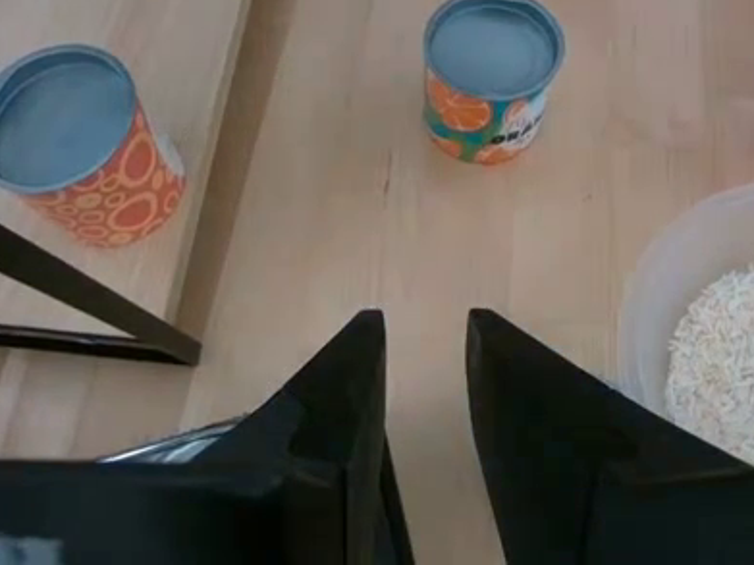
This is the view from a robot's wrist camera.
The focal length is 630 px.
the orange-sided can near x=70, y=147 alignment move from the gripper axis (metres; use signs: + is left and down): (0.119, -0.004)
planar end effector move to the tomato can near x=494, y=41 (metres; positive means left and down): (-0.051, -0.036)
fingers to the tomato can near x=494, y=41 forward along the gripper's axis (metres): 0.210
